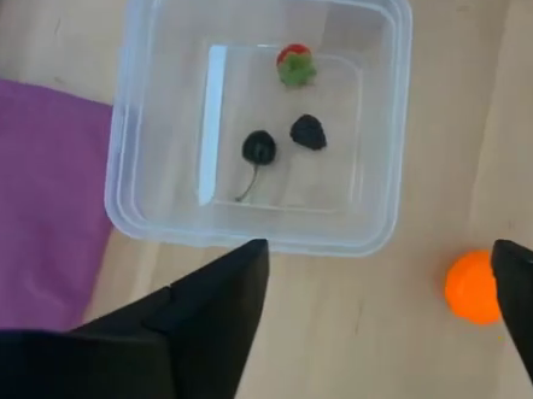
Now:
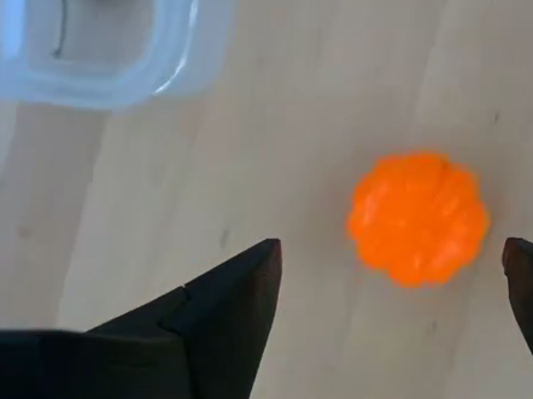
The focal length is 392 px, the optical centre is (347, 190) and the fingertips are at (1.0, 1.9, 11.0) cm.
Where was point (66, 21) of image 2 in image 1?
[254, 182]
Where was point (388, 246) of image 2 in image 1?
[474, 304]
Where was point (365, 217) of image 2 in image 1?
[459, 289]
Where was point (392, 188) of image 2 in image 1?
[474, 272]
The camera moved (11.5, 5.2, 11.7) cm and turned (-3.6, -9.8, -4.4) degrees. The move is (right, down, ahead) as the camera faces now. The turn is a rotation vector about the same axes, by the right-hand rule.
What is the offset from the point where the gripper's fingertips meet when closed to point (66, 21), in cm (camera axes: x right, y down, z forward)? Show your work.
Match in image 1: (254, 182)
Lens distortion: small
Without the rotation = (254, 182) rotated by (3.6, 9.8, 4.4) degrees = (324, 153)
Disparity in x = 324 - 66 = 258 px
Pixels from centre = 324 - 347 = -23 px
Depth = (focal length × move right - pixels from centre × move ahead) / disparity = (392 × 11.5 - (-23) × 11.7) / 258 = (4508 - (-269.1)) / 258 = 4777.1 / 258 = 18.5 cm
Right of the camera ≈ -13.4 cm
Down from the camera ≈ -8.1 cm
Offset = (right, down, depth) - fingertips = (-13.4, -8.1, 18.5) - (1.0, 1.9, 11.0) = (-14.4, -10.0, 7.5) cm
Would the fingertips close on that exact spot? no
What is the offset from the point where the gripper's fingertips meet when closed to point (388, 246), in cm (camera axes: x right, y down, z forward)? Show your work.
Match in image 1: (474, 304)
Lens distortion: small
Without the rotation = (474, 304) rotated by (3.6, 9.8, 4.4) degrees = (541, 297)
Disparity in x = 541 - 388 = 153 px
Pixels from centre = 541 - 347 = 194 px
Depth = (focal length × move right - pixels from centre × move ahead) / disparity = (392 × 11.5 - 194 × 11.7) / 153 = (4508 - 2269.8) / 153 = 2238.2 / 153 = 14.6 cm
Right of the camera = (x - centre x) × depth / focal length = (388 - 347) × 14.6 / 392 = 1.5 cm
Down from the camera = (y - centre y) × depth / focal length = (246 - 190) × 14.6 / 392 = 2.1 cm
Offset = (right, down, depth) - fingertips = (1.5, 2.1, 14.6) - (1.0, 1.9, 11.0) = (0.5, 0.2, 3.6) cm
Would the fingertips close on that exact spot? no
